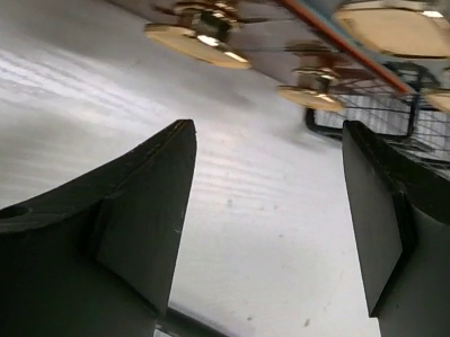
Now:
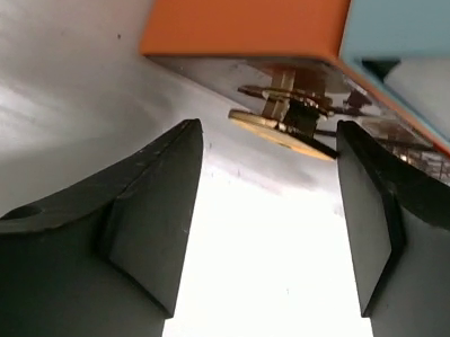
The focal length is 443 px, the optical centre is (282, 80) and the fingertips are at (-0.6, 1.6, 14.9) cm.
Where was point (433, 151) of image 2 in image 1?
[344, 56]
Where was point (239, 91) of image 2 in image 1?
[154, 10]
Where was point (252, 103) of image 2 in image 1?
[165, 18]
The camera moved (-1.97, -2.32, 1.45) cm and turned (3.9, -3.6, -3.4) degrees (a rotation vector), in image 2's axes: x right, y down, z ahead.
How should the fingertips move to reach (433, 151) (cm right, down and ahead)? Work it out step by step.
Match in image 1: (344, 56)
Lens distortion: small
With the camera's turn undone = (344, 56) rotated by (-3.9, 3.6, 3.4) degrees = (373, 91)
Disparity in x = 373 - 433 = -60 px
Pixels from centre = 373 - 282 = 91 px
Depth = (focal length · move right - pixels from centre · move ahead) / disparity = (443 · (-1.97) - 91 · 1.45) / (-60) = (-872.71 - 131.95) / (-60) = -1004.66 / (-60) = 16.7 cm
Right of the camera = (x - centre x) · depth / focal length = (433 - 282) · 16.7 / 443 = 5.7 cm
Down from the camera = (y - centre y) · depth / focal length = (151 - 80) · 16.7 / 443 = 2.7 cm
From the fingertips = (right, down, depth) - fingertips = (5.7, 2.7, 16.7) - (-0.6, 1.6, 14.9) = (6.3, 1.1, 1.8) cm
Between the fingers? no
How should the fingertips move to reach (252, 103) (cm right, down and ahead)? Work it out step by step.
Match in image 1: (165, 18)
Lens distortion: small
With the camera's turn undone = (165, 18) rotated by (-3.9, 3.6, 3.4) degrees = (198, 43)
Disparity in y = 43 - 103 = -60 px
Pixels from centre = 43 - 80 = -37 px
Depth = (focal length · move down - pixels from centre · move ahead) / disparity = (443 · (-2.32) - (-37) · 1.45) / (-60) = (-1027.76 - (-53.65)) / (-60) = -974.11 / (-60) = 16.2 cm
Right of the camera = (x - centre x) · depth / focal length = (252 - 282) · 16.2 / 443 = -1.1 cm
Down from the camera = (y - centre y) · depth / focal length = (103 - 80) · 16.2 / 443 = 0.8 cm
From the fingertips = (right, down, depth) - fingertips = (-1.1, 0.8, 16.2) - (-0.6, 1.6, 14.9) = (-0.5, -0.8, 1.3) cm
Between the fingers? maybe
